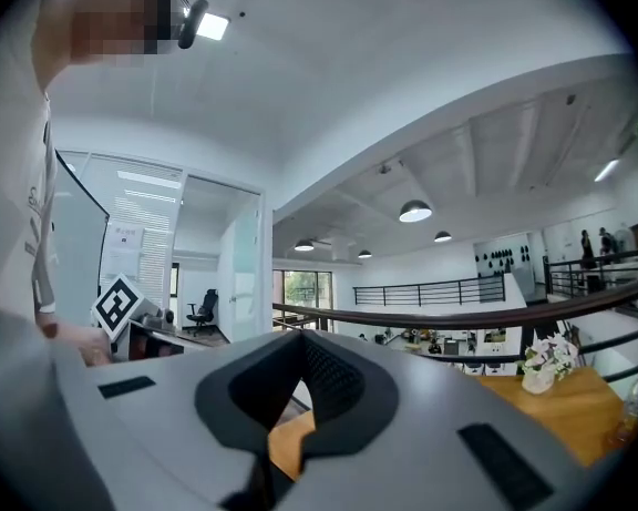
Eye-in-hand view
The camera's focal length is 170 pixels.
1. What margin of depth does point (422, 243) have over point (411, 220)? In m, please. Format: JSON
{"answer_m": 3.23}
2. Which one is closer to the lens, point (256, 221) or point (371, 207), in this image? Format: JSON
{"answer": "point (256, 221)"}
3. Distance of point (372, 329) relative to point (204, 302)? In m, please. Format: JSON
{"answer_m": 7.20}
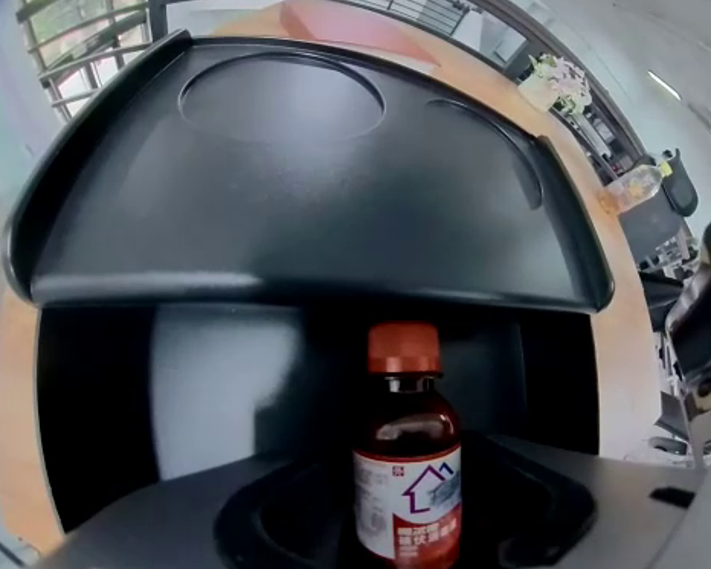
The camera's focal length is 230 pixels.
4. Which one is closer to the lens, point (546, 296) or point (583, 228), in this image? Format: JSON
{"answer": "point (546, 296)"}
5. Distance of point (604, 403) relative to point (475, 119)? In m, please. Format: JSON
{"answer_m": 0.33}
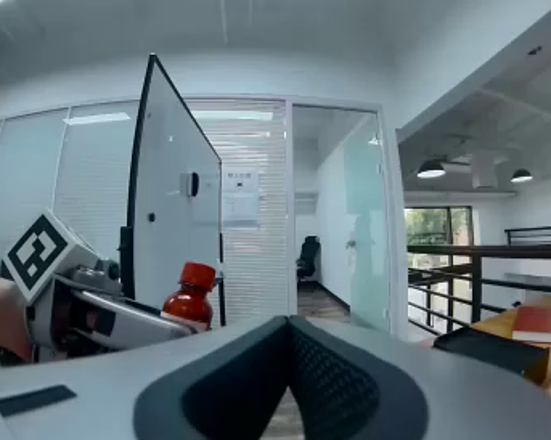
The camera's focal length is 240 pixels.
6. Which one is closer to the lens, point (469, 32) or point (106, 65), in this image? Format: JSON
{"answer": "point (469, 32)"}
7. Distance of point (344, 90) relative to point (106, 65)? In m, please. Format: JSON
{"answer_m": 2.57}
